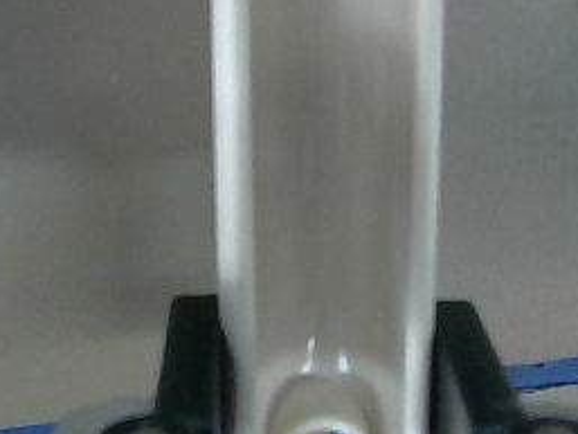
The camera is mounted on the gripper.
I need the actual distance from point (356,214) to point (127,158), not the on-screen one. 0.06 m
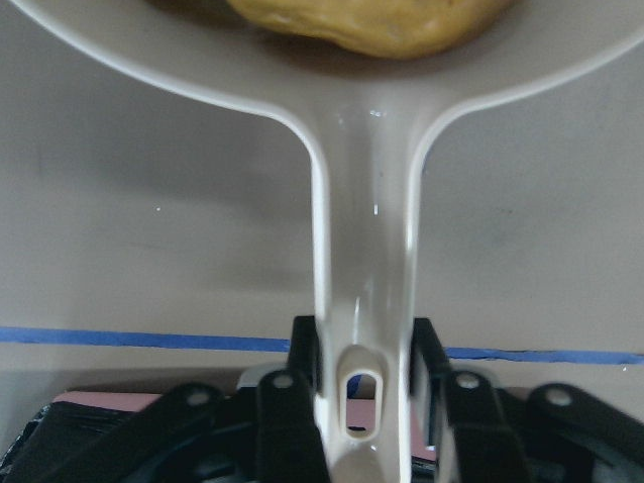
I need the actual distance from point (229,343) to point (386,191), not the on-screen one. 0.13 m
